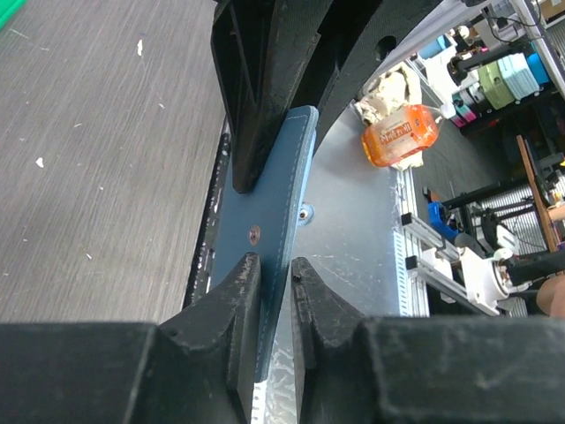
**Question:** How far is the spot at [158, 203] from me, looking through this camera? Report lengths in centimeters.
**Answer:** 46.2 cm

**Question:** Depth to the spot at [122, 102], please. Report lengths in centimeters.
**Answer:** 47.5 cm

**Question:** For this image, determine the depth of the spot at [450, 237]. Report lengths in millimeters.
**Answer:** 3396 mm

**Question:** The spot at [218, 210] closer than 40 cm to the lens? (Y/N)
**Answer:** N

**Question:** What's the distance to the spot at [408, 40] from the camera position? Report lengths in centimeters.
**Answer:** 82.4 cm

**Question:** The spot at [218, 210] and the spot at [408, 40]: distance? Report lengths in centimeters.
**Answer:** 59.7 cm

